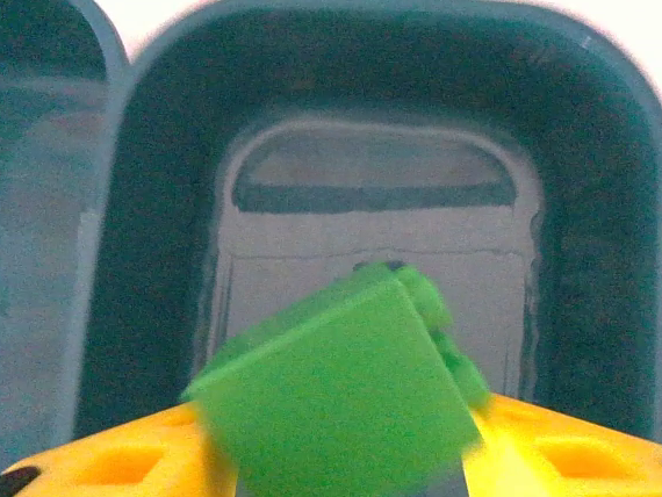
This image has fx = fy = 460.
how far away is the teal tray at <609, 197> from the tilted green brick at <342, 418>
12.8 cm
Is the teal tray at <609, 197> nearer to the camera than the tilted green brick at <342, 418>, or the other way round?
The tilted green brick
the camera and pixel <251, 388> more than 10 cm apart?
No
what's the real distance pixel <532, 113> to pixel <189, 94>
12.2 cm
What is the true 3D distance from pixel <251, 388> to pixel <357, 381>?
1.6 cm
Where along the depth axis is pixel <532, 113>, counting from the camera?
16.2 cm
